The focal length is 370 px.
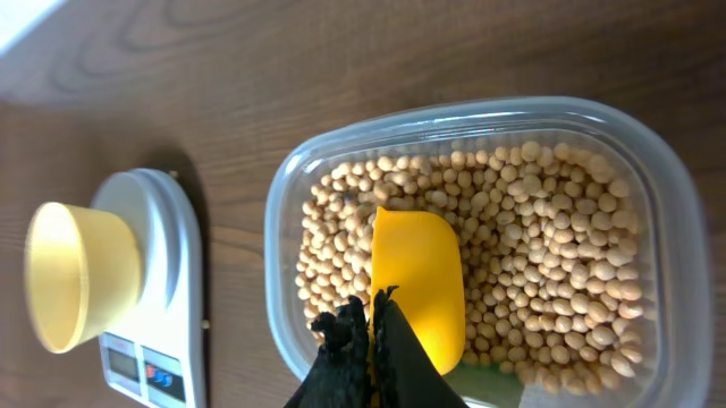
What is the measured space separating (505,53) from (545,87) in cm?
2.8

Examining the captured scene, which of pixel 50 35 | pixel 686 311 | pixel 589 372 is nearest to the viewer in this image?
pixel 686 311

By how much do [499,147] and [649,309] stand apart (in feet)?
0.231

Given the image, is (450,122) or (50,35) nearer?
(450,122)

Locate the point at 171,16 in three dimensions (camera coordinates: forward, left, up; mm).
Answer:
(356, 183, 181)

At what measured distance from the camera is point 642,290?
115 mm

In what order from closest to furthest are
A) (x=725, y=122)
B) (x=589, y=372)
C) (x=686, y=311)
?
(x=686, y=311)
(x=589, y=372)
(x=725, y=122)

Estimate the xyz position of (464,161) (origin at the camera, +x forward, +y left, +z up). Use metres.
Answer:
(0.151, -0.043, 0.017)

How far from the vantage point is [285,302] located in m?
0.175

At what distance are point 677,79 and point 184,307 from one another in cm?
34.4

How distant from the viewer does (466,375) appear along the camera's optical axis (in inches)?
5.67

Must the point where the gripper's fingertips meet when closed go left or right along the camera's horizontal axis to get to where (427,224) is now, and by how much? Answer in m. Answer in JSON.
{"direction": "right", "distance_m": 0.024}

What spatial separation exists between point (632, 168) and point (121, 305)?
0.338 m

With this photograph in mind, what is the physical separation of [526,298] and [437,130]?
7.3 centimetres

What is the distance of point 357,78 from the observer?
24.0cm

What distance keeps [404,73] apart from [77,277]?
349 millimetres

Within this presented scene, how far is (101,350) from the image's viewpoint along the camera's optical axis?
386mm

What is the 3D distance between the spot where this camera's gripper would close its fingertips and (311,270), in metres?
0.085

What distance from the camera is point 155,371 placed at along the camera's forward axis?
329 millimetres

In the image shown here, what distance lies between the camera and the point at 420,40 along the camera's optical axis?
0.216m

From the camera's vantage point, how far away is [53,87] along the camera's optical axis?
51.3 cm

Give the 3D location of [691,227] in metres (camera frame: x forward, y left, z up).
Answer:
(0.096, -0.087, -0.007)

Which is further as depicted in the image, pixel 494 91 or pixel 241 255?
pixel 241 255

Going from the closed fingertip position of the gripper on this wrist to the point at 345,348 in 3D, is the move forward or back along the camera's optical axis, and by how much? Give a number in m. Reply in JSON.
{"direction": "back", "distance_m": 0.019}

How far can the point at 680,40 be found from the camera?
154mm

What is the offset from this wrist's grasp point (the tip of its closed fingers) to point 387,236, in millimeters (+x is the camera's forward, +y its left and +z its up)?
(32, -10, 23)

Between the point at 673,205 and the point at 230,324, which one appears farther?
the point at 230,324
